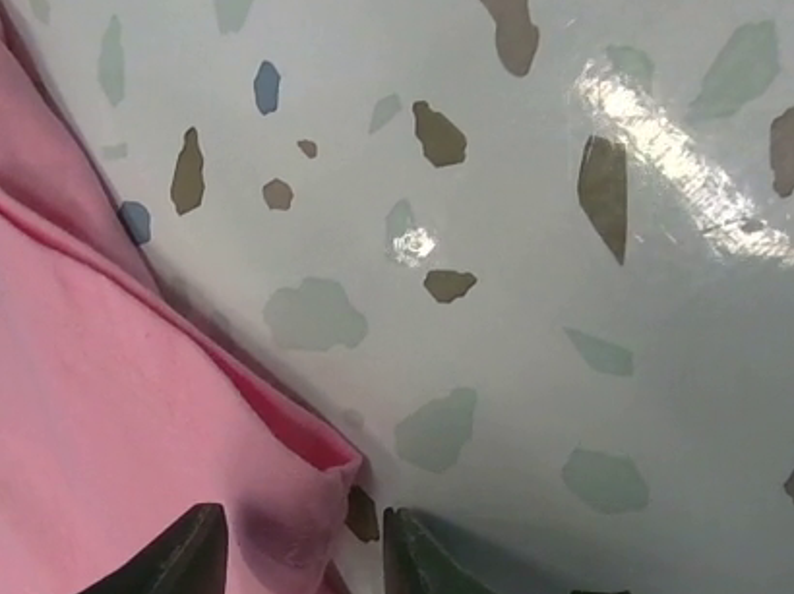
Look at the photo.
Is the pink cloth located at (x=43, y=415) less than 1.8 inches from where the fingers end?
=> No
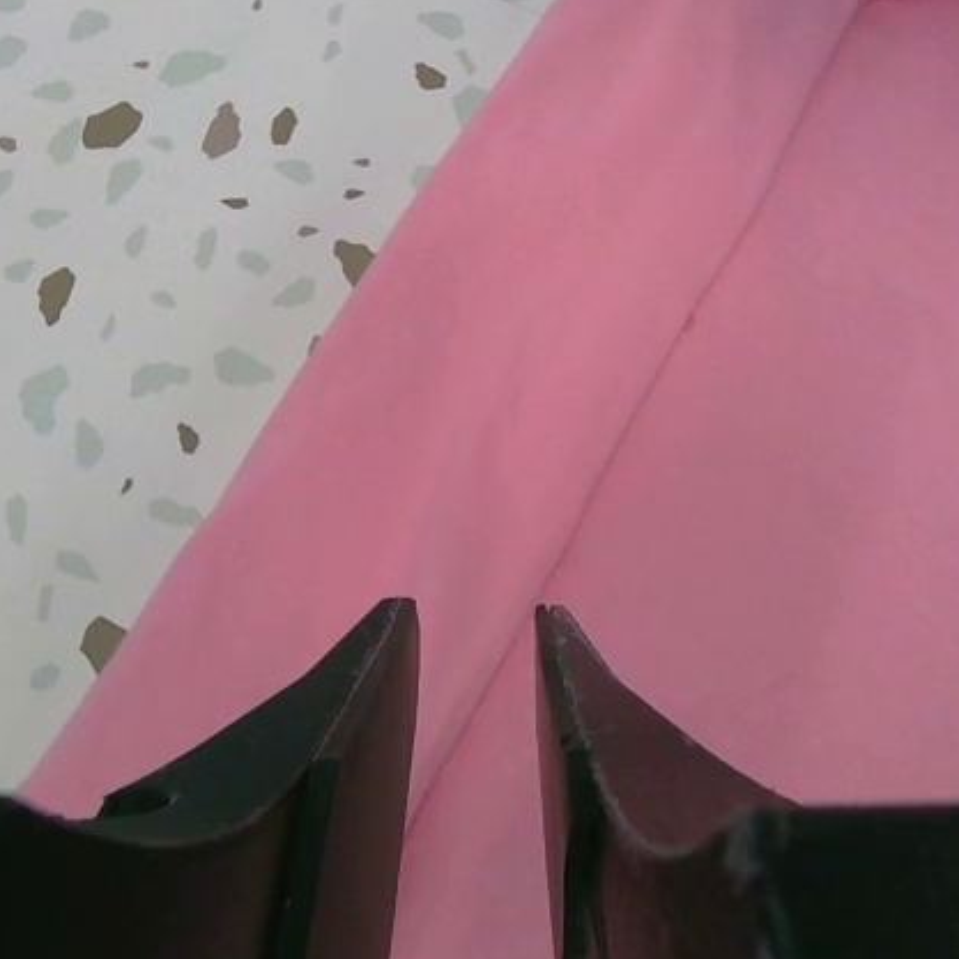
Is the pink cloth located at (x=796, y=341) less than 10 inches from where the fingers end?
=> Yes
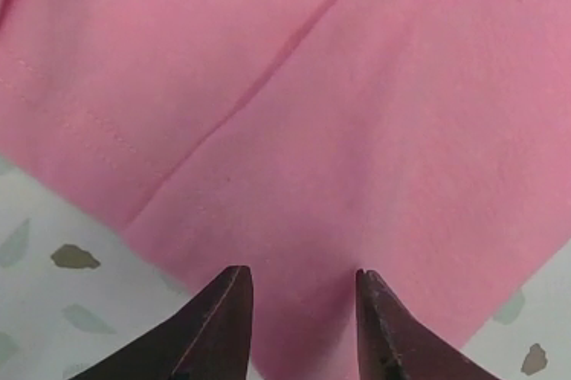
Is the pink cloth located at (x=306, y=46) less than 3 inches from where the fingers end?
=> Yes
